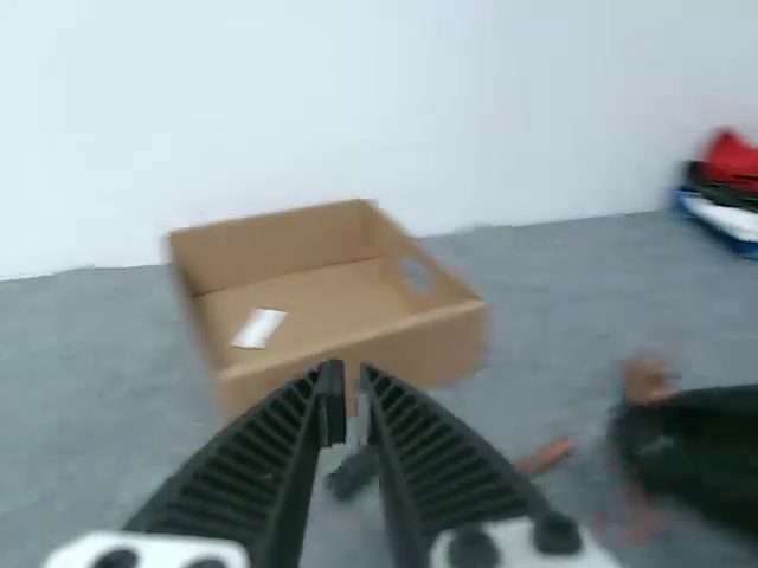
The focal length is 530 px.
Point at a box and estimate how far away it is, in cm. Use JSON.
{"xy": [391, 348], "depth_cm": 34.5}
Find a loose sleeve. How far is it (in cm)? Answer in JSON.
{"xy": [351, 475], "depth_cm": 31.1}
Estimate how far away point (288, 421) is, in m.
0.111
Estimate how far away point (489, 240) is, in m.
0.589
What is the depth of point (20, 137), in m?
0.425
